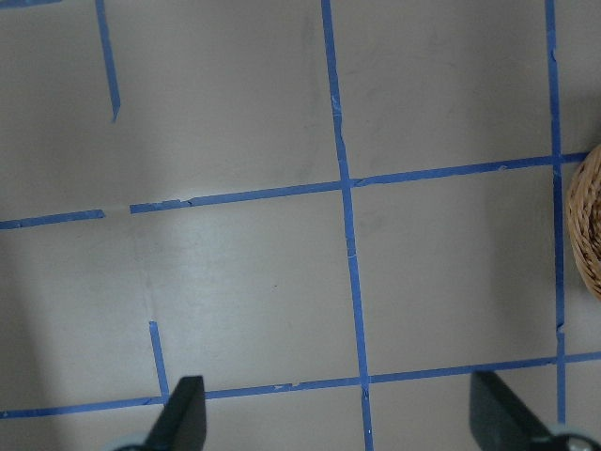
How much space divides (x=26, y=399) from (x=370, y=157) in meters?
0.52

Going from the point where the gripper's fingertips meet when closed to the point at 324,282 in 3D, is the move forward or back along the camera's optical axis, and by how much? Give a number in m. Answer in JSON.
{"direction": "forward", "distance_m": 0.349}

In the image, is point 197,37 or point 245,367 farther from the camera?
point 245,367

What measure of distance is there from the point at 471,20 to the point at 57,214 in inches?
20.01

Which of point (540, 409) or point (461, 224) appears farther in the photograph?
point (540, 409)

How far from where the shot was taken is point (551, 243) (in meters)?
0.50

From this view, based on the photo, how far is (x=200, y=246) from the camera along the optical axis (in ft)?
1.66

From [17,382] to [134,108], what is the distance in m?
0.37

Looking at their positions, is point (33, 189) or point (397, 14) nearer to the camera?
point (397, 14)

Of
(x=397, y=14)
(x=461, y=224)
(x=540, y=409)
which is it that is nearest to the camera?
(x=397, y=14)

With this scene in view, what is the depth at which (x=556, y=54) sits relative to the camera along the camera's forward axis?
0.47m

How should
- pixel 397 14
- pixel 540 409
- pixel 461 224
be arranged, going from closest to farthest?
1. pixel 397 14
2. pixel 461 224
3. pixel 540 409

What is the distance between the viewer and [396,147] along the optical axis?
485 millimetres

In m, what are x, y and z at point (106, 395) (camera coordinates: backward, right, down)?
(-0.537, -0.241, 0.209)

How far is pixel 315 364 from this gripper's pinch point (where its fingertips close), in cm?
38.0

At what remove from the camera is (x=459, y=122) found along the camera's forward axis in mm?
480

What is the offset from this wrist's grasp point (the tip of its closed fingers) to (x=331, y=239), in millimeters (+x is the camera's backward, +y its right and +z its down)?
(-341, 22, -42)

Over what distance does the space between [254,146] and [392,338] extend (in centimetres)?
27.6

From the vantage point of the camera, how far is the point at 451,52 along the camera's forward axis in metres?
0.47

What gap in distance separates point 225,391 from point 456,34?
486mm

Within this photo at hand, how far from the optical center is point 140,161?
1.615 feet

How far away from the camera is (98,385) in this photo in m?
0.54

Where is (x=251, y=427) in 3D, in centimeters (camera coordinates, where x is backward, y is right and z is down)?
(-53.9, -6.3, 24.9)

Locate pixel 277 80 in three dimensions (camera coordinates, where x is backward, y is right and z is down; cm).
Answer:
(-47.6, -2.7, -15.8)

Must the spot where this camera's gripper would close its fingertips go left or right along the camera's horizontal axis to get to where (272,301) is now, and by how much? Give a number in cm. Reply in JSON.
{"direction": "left", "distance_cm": 4.7}

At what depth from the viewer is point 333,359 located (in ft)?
1.72

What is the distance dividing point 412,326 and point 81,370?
0.41m
